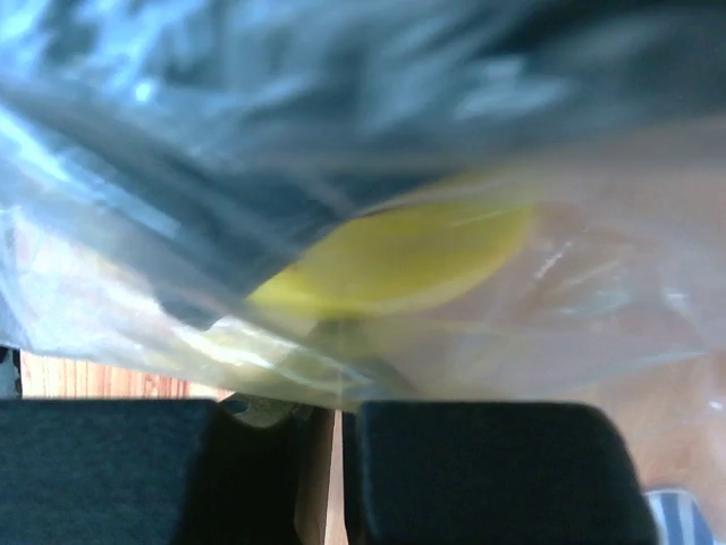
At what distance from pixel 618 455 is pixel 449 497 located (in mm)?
13

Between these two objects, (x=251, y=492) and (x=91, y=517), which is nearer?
(x=91, y=517)

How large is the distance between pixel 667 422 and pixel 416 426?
0.181 m

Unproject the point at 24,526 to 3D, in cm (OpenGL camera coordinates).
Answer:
(-2.1, -1.6, -2.8)

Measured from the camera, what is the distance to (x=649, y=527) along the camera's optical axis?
0.028m

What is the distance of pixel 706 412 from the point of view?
0.526 feet

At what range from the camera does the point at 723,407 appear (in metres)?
0.158

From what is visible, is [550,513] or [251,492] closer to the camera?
[550,513]

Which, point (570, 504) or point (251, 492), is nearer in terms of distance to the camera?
point (570, 504)

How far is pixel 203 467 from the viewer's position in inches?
1.41

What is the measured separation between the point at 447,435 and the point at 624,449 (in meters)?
0.013

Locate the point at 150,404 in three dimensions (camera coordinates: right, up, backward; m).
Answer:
(-0.016, -0.010, -0.034)

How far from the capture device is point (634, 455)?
0.102 ft

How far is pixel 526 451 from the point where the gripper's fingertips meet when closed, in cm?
11.9

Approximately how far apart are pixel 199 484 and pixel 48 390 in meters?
0.185

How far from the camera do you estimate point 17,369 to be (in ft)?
0.580

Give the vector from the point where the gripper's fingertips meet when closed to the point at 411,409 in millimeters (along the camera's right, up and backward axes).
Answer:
(10, 9, 116)

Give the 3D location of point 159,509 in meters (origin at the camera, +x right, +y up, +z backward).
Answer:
(-0.013, -0.016, -0.029)

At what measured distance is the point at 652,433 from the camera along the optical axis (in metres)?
0.167

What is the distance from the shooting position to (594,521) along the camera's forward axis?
0.028m

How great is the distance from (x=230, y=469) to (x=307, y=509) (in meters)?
0.041

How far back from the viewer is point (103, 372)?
0.173 m
